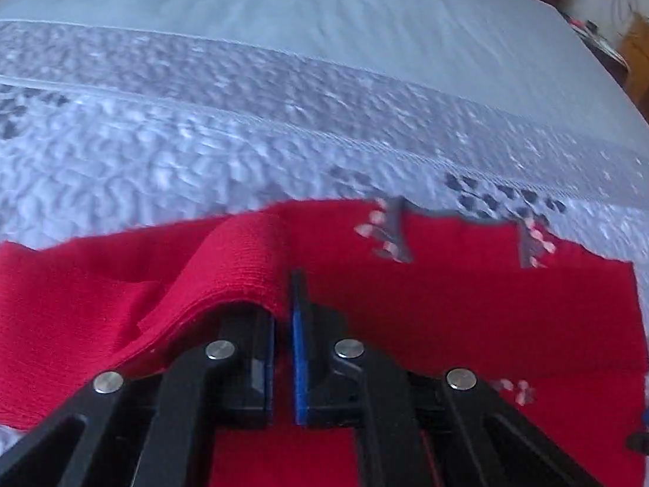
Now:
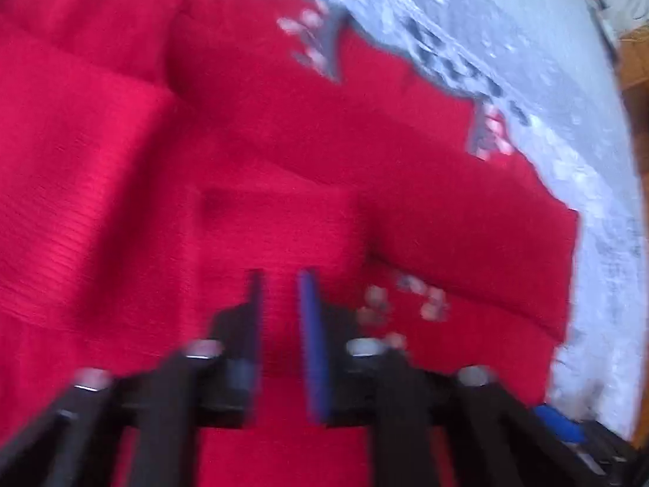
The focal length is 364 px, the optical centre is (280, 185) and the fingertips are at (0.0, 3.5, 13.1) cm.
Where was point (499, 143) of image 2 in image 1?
[545, 245]
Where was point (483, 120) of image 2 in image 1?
[527, 232]
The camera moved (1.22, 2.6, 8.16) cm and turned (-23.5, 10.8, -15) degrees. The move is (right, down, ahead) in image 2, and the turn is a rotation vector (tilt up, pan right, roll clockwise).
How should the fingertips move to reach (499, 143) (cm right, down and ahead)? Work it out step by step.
Same point in image 1: (545, 245)
Lens distortion: too large to triangulate
Depth by eye ≈ 27.4 cm
Right of the camera ≈ 19.0 cm
Down from the camera ≈ -3.7 cm
Offset = (right, down, depth) - fingertips = (19.0, -3.7, 27.4) - (0.0, 3.5, 13.1) = (19.0, -7.2, 14.3) cm
Between the fingers? no
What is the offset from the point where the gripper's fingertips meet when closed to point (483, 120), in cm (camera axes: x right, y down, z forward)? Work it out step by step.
Same point in image 1: (527, 232)
Lens distortion: too large to triangulate
Depth by eye ≈ 27.6 cm
Right of the camera ≈ 17.5 cm
Down from the camera ≈ -5.6 cm
Offset = (right, down, depth) - fingertips = (17.5, -5.6, 27.6) - (0.0, 3.5, 13.1) = (17.5, -9.1, 14.5) cm
Between the fingers? no
